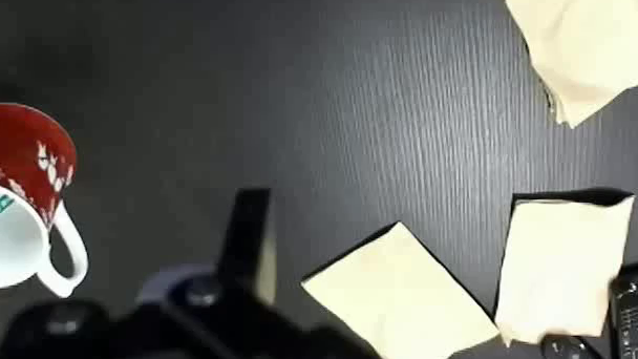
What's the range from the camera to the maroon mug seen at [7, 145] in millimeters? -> About 523 mm.
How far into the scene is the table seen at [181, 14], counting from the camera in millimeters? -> Close to 522 mm.
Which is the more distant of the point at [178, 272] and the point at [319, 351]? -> The point at [178, 272], by depth.
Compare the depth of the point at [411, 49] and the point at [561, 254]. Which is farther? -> I think the point at [561, 254].
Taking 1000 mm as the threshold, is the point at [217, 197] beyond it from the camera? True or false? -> false
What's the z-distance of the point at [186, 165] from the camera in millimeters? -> Maybe 601 mm.
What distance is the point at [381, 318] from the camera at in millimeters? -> 718 mm, roughly.
